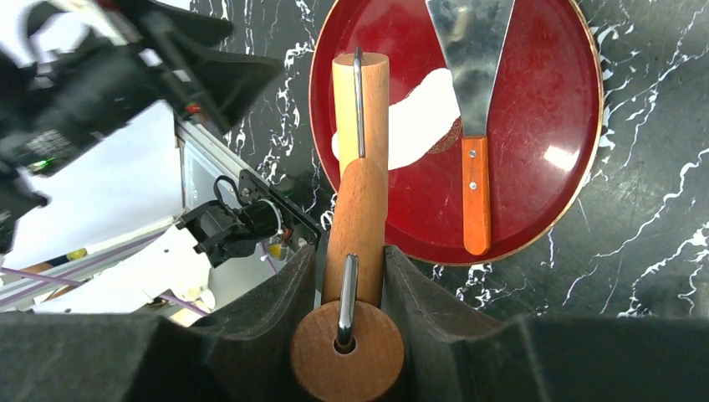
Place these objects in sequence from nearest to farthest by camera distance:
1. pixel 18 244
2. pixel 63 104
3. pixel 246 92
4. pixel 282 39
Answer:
1. pixel 63 104
2. pixel 246 92
3. pixel 282 39
4. pixel 18 244

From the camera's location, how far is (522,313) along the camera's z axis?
37.2 cm

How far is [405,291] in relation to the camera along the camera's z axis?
0.311 feet

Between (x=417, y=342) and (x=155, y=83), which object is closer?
(x=417, y=342)

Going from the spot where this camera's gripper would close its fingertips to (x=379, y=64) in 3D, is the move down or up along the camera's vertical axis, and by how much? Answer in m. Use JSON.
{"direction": "up", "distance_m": 0.079}

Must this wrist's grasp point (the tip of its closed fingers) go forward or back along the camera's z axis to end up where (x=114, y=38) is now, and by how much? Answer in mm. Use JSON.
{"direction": "forward", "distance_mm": 94}

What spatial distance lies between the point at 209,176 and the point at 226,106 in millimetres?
465

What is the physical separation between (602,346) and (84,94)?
1.066 ft

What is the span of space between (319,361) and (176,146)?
31.06 inches

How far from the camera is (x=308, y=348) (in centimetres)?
9.2

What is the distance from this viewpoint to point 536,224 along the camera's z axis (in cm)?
32.4

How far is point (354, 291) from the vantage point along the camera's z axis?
105 mm

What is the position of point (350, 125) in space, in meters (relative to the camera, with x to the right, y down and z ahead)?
(-0.002, -0.037, 0.168)

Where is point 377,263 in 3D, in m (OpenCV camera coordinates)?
(0.008, 0.022, 0.135)

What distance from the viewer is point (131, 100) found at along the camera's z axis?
27.5 centimetres

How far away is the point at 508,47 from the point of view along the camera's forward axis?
11.74 inches

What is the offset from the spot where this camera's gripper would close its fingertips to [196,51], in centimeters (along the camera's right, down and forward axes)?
(-10.5, -12.6, 10.5)

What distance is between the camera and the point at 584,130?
0.924 feet

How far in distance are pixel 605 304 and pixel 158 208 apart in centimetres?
83.9

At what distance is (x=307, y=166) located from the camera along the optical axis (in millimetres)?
521

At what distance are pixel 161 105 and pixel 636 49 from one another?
72.2 centimetres

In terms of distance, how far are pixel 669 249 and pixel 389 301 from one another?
271 millimetres

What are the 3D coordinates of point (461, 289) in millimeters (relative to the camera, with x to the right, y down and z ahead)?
(121, 97, 414)

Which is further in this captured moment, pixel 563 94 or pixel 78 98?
pixel 563 94

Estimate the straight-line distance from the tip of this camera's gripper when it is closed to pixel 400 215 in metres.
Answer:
0.29

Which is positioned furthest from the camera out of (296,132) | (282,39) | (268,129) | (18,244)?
(18,244)

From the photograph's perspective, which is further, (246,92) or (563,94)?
(246,92)
